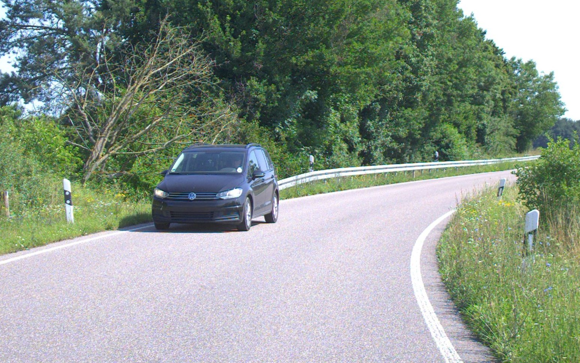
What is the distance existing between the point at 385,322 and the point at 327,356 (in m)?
1.97

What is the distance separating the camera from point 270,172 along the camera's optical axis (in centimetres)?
2710

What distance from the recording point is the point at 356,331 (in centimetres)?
1077

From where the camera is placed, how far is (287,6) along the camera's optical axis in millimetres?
47018

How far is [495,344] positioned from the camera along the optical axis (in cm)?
1010

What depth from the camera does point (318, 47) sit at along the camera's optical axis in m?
48.5

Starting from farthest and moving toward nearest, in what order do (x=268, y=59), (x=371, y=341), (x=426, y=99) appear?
(x=426, y=99), (x=268, y=59), (x=371, y=341)

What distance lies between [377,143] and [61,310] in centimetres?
4980

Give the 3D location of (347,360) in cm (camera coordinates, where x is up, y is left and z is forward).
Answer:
(-129, -42, 933)

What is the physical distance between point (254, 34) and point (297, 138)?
14.8 ft

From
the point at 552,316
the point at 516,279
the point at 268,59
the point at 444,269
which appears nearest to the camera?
the point at 552,316

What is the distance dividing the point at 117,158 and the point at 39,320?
27.4 m

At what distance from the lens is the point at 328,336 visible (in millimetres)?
10617

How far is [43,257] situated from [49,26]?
3374 centimetres

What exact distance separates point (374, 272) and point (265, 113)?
31.4 m

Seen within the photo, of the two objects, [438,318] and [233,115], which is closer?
[438,318]

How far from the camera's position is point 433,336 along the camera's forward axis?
1059 cm

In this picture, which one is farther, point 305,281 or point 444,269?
point 444,269

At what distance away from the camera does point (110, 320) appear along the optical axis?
11.2 metres

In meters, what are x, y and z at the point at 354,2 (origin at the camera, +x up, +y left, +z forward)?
(6.68, -2.42, 48.37)

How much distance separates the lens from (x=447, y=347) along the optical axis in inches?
392

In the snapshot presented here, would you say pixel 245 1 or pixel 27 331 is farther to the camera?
pixel 245 1

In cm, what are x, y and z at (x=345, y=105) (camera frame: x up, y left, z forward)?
(326, -240, 5566)
